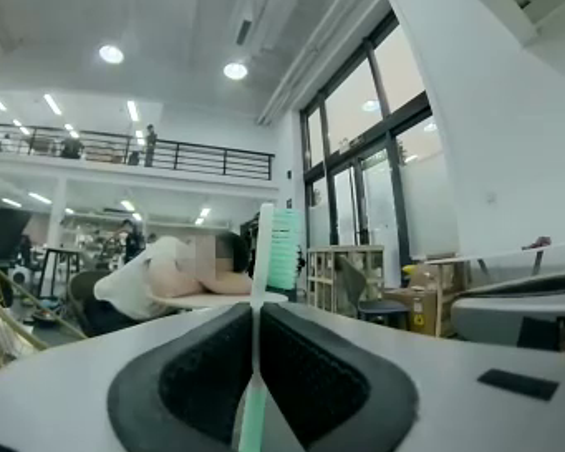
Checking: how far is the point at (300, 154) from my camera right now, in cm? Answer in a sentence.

The camera sees the point at (300, 154) at a depth of 571.8 cm.

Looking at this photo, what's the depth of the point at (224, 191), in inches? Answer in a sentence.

In camera coordinates, the point at (224, 191) has a depth of 222.9 in.

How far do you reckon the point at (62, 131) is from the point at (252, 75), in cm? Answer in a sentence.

A straight line from the point at (62, 131) to the point at (252, 75) would be 499.8 cm long.

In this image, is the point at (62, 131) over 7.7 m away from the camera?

Nope

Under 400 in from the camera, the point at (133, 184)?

Yep

